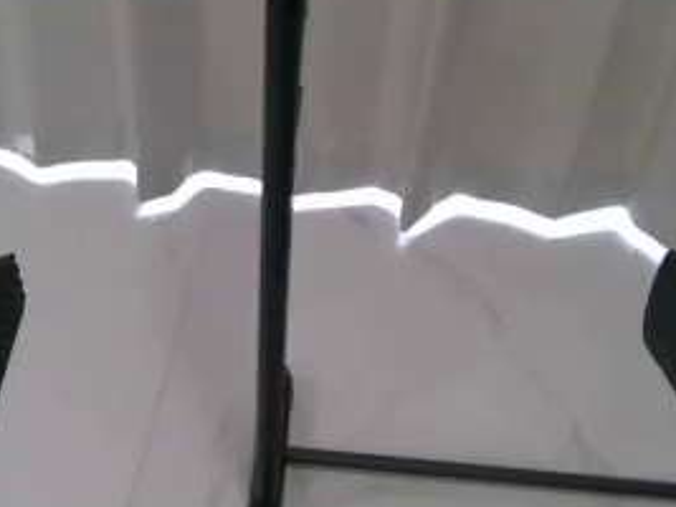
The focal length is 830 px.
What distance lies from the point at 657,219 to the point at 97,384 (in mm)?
929

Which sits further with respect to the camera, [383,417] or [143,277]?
[143,277]

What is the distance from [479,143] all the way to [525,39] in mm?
194

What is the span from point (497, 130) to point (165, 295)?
0.602m

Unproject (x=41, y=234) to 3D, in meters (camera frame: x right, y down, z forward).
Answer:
(-0.464, -0.030, 1.265)

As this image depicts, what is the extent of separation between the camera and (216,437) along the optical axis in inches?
39.08

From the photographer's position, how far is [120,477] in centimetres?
93.6

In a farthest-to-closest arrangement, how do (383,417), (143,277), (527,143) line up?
1. (527,143)
2. (143,277)
3. (383,417)

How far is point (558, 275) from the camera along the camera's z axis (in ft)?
4.310

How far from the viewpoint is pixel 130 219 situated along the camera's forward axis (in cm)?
131.4

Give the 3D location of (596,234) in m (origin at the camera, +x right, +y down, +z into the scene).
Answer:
(0.424, -0.029, 1.408)

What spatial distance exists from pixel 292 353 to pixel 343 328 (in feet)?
0.291

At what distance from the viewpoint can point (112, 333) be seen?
3.662 feet

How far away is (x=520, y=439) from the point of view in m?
1.043

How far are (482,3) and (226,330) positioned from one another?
0.602 m

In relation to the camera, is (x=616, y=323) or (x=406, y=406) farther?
(x=616, y=323)

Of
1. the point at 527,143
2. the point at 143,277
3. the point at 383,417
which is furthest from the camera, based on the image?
the point at 527,143

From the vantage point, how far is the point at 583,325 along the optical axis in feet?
4.008

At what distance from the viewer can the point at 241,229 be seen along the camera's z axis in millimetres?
1290

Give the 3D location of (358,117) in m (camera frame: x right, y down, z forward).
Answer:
(0.031, -0.218, 1.364)

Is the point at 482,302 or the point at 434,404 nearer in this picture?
the point at 434,404

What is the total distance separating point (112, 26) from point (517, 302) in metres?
0.735

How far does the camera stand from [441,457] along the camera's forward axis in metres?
1.009
